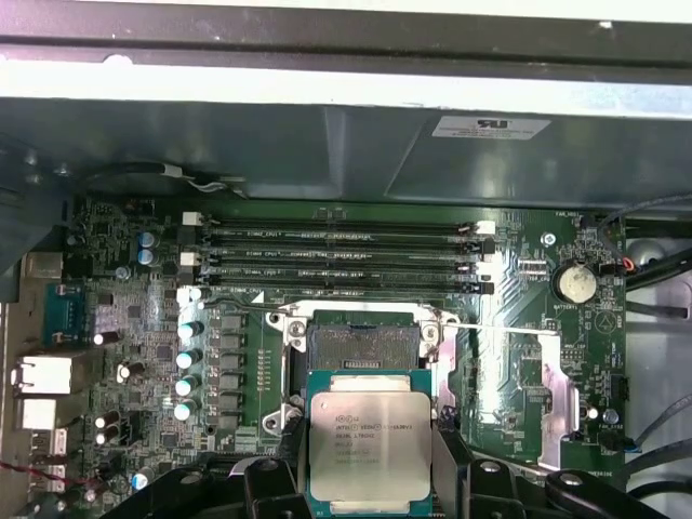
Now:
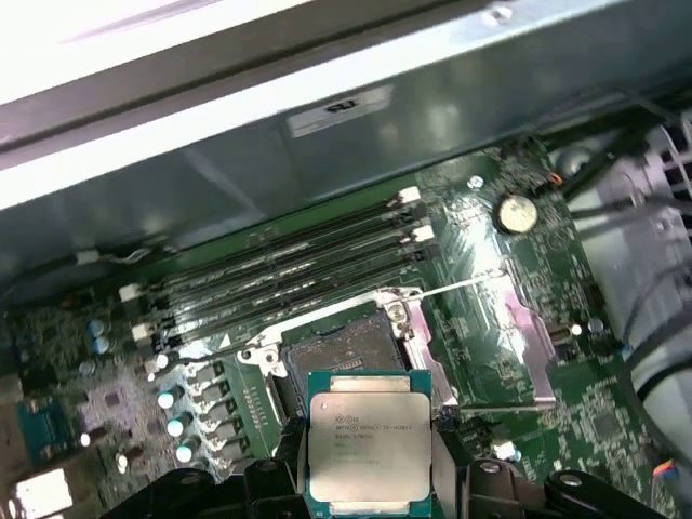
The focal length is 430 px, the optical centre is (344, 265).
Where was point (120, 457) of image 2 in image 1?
[123, 369]
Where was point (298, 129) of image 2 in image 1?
[441, 129]
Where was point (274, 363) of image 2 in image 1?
[297, 336]
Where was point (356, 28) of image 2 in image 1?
[569, 59]
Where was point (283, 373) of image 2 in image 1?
[302, 348]
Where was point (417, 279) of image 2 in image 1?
[460, 309]
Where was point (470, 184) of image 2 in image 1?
[543, 239]
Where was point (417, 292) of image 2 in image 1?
[455, 321]
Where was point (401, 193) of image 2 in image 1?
[479, 223]
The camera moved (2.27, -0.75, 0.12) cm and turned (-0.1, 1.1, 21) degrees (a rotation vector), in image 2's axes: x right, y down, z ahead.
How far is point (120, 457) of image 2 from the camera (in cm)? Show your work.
In image 1: (123, 369)
Lens distortion: small
With the camera's turn undone = (123, 369) rotated by (0.1, -1.1, -21) degrees = (165, 444)
Parallax in x = 165 - 120 = 45 px
Pixels from centre = 165 - 344 = -179 px
Depth = (focal length · move right - pixels from centre · move ahead) / parallax = (430 · 2.27 - (-179) · 0.12) / 45 = (976.1 - (-21.48)) / 45 = 997.58 / 45 = 22.2 cm
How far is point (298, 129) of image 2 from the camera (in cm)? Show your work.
In image 1: (441, 129)
Lens distortion: small
With the camera's turn undone = (441, 129) rotated by (0.1, -1.1, -21) degrees = (378, 104)
Parallax in x = 378 - 298 = 80 px
Pixels from centre = 378 - 344 = 34 px
Depth = (focal length · move right - pixels from centre · move ahead) / parallax = (430 · 2.27 - 34 · 0.12) / 80 = (976.1 - 4.08) / 80 = 972.02 / 80 = 12.2 cm
